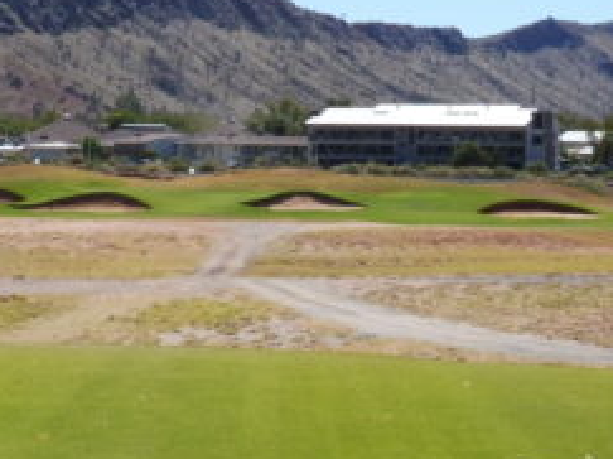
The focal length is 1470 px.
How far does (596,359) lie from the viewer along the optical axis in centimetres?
2882

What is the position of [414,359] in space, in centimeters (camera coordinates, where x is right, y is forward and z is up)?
(187, 2594, -226)

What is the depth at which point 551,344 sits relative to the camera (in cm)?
3151

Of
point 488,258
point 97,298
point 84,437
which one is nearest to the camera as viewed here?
point 84,437

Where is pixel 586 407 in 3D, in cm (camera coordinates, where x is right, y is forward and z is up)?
(351, 1904, -224)

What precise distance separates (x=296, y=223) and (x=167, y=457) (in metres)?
54.7

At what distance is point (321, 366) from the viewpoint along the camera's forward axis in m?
22.9

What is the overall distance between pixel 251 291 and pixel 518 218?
38201mm

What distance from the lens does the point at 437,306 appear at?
1536 inches

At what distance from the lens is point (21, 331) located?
1237 inches

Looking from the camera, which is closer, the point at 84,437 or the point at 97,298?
the point at 84,437

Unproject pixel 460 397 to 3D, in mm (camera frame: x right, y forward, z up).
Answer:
(1999, 19586, -2197)

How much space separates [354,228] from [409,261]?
33.3ft

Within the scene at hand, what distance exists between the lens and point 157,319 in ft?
113

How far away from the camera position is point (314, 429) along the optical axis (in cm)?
1654

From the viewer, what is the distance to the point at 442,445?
1588cm

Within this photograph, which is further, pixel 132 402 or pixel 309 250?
pixel 309 250

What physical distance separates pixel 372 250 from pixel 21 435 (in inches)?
1624

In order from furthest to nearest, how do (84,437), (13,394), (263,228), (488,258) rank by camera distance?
1. (263,228)
2. (488,258)
3. (13,394)
4. (84,437)

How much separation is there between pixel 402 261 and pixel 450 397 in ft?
110

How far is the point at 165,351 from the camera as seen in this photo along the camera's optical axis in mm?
24922

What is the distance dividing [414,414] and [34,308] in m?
19.8
